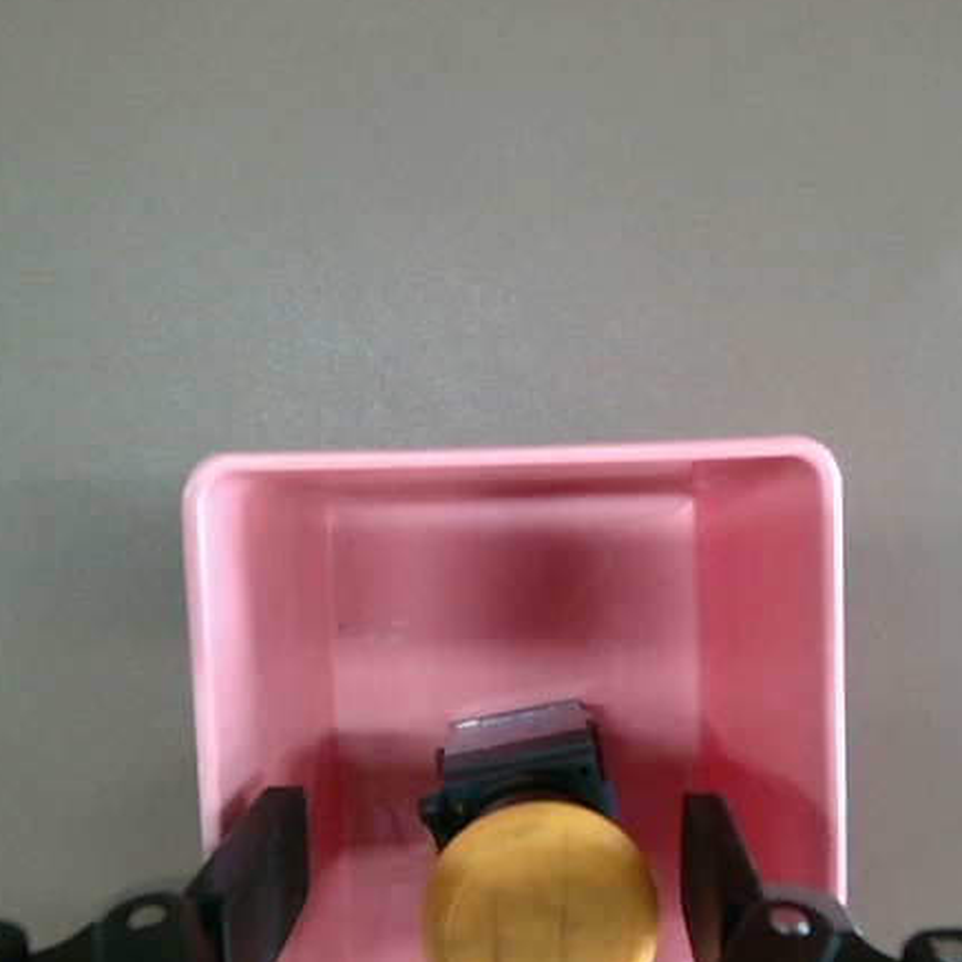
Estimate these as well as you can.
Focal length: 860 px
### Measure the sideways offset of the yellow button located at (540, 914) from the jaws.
0.008 m right

